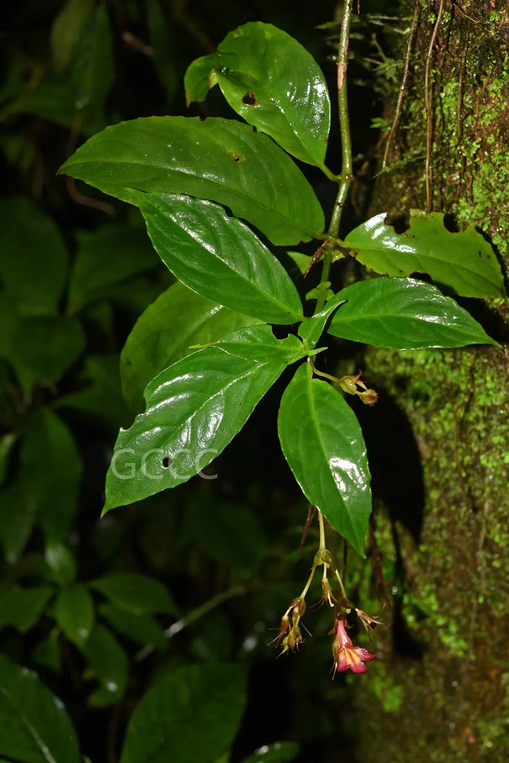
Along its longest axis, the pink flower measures 23 millimetres.
